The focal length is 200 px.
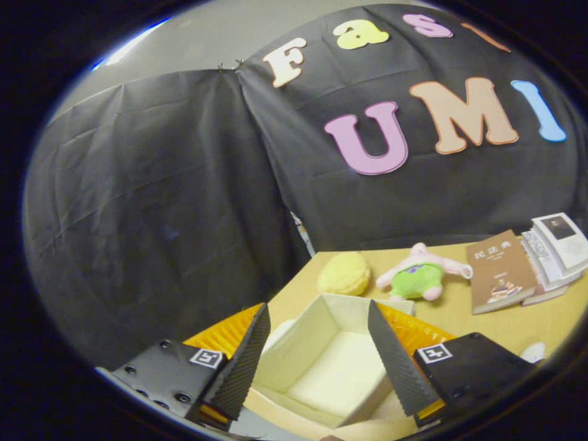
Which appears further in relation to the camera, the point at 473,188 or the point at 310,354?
the point at 473,188

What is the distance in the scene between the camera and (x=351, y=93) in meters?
0.651

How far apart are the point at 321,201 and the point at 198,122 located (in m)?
0.756

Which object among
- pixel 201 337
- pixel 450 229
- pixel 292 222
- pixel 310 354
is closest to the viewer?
pixel 201 337

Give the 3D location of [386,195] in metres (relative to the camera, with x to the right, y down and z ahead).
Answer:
(0.374, -0.124, 0.757)

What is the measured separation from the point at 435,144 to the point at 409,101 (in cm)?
21.4

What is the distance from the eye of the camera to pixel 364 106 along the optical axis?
0.649 metres

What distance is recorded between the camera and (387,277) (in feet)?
1.594

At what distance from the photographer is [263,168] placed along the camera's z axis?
986 mm

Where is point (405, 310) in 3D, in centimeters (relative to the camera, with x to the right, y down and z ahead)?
(16.9, 16.1, 24.9)

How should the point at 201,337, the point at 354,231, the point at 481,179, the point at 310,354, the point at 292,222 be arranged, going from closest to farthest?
1. the point at 201,337
2. the point at 310,354
3. the point at 481,179
4. the point at 354,231
5. the point at 292,222

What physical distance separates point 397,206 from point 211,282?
2.728 feet

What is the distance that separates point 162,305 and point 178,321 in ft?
0.303

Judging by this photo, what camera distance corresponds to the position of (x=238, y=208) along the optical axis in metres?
0.864

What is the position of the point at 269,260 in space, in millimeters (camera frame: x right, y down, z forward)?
(-116, 213, 921)

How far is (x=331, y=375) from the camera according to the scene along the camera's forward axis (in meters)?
0.299

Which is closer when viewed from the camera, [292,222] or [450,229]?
[450,229]

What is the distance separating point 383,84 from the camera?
54.7 centimetres

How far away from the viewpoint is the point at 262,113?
93.7 cm

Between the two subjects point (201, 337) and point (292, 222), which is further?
point (292, 222)

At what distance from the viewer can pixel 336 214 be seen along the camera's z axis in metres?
0.931

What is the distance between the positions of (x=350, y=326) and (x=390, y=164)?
0.672m

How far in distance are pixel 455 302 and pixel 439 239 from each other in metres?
0.424
